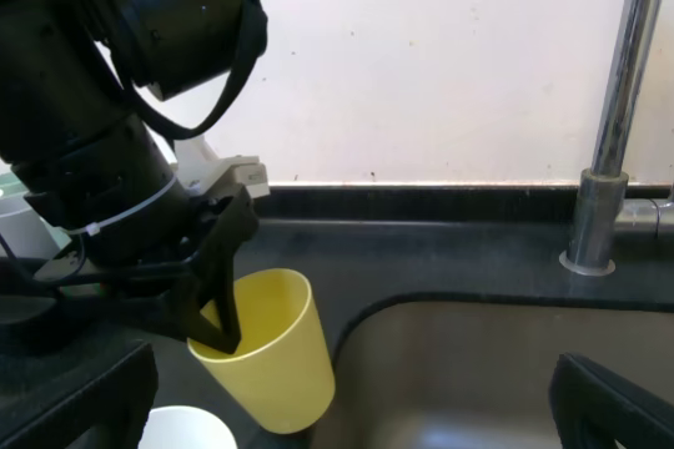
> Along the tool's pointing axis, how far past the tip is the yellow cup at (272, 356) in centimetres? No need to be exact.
roughly 8 cm
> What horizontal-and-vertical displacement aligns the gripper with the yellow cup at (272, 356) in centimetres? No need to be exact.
5 cm to the left and 8 cm down
